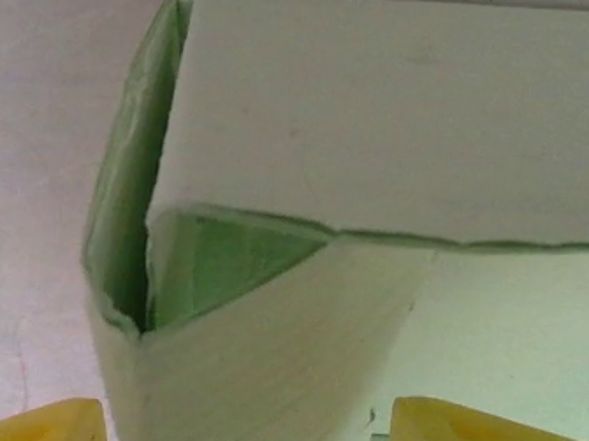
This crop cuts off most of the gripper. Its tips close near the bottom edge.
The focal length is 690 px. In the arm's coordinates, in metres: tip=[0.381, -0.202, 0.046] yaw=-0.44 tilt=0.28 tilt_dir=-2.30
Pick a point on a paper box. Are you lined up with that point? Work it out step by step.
Paper box: pixel (530, 215)
Where the gripper would land: (258, 280)
Offset right in the image ≈ 0.022 m
Offset up in the image ≈ 0.050 m
Image right, in the arm's axes = (cos(yaw), sin(yaw)) = (cos(-0.44), sin(-0.44)) = (0.905, -0.426)
Image up, in the arm's axes = (-sin(yaw), cos(yaw)) = (0.426, 0.905)
Move = offset right * image right + offset up * image up = 0.022 * (0.905, -0.426) + 0.050 * (0.426, 0.905) = (0.041, 0.036) m
Goal = tip + move = (0.381, -0.202) + (0.041, 0.036) = (0.422, -0.166) m
Distance to move = sqrt(0.041^2 + 0.036^2) = 0.055 m
Lined up (within 0.02 m)? 0.055 >= 0.02, so no
